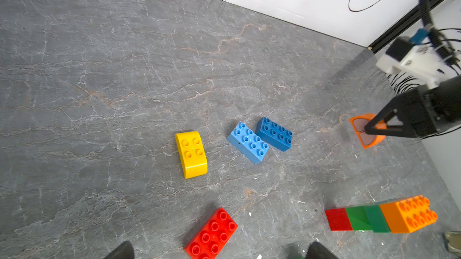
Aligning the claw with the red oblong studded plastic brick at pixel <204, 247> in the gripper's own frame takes 2 cm left and 11 cm down.
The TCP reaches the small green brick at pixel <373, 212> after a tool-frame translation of 20 cm right, 9 cm down and 11 cm forward.
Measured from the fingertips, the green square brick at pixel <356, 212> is 27 cm away.
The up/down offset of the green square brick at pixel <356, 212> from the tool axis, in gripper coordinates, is 11 cm down.
